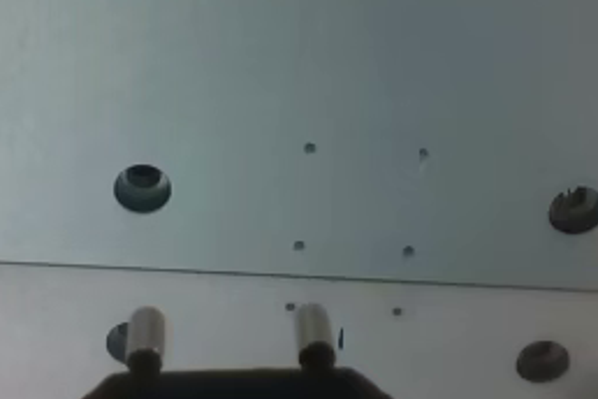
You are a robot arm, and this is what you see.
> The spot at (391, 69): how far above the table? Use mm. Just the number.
0
